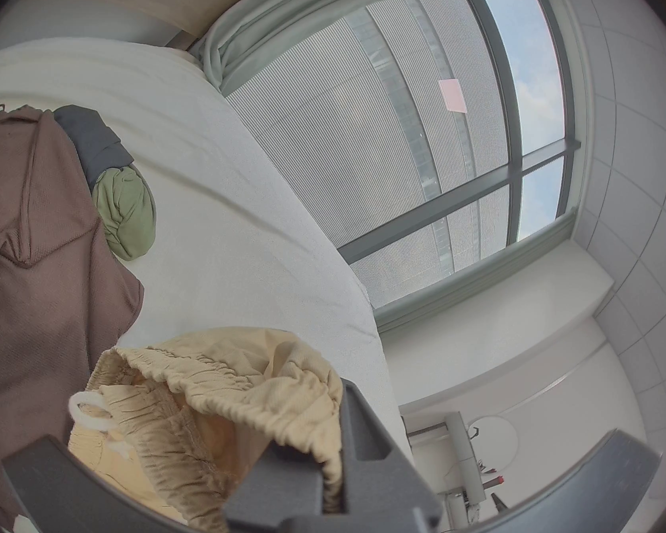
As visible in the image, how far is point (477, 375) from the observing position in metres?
1.529

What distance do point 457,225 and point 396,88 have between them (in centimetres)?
110.1

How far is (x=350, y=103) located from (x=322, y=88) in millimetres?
171

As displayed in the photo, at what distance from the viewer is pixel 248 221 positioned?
519 millimetres

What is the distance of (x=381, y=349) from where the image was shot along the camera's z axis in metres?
1.269

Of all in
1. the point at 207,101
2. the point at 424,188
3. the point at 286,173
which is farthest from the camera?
the point at 424,188

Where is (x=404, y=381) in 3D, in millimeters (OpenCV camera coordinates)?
(711, 1121, 1797)

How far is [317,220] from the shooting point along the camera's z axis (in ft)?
4.666

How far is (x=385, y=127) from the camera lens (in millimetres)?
1056

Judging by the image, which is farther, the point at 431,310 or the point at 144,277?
the point at 431,310

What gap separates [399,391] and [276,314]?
1.877 m

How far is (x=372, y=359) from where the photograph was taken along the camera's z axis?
97.8 centimetres

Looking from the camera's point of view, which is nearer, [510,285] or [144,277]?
[144,277]

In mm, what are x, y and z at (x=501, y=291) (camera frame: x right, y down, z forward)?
(1763, 247, 1790)

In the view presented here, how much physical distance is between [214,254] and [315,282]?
1.479 feet

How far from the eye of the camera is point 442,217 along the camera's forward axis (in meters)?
1.394

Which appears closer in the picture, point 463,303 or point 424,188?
point 424,188

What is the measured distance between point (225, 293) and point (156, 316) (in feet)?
0.459

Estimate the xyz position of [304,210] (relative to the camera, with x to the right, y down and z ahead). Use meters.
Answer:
(-0.158, -0.316, 1.143)

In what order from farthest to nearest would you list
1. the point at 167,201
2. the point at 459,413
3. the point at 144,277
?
the point at 459,413
the point at 167,201
the point at 144,277

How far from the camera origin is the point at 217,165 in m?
0.483

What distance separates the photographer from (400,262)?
1.660 meters

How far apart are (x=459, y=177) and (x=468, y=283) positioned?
3.293 feet
